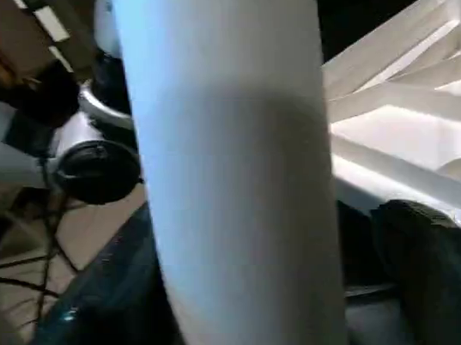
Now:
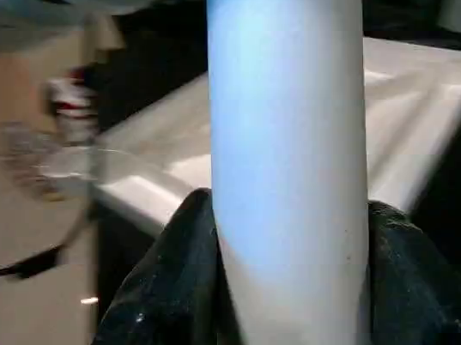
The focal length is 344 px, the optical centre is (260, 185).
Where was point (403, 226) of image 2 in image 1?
on the gripper
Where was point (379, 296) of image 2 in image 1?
on the gripper
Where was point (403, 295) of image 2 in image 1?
on the gripper
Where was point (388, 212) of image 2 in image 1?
on the gripper
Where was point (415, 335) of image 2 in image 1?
on the gripper
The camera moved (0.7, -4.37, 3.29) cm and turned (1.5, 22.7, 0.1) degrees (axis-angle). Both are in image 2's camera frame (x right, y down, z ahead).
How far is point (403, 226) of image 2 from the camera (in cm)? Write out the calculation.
In image 1: it moves with the camera, so can't triangulate
Depth ≈ 8.4 cm
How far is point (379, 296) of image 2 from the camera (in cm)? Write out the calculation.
In image 1: it moves with the camera, so can't triangulate
Depth ≈ 8.3 cm
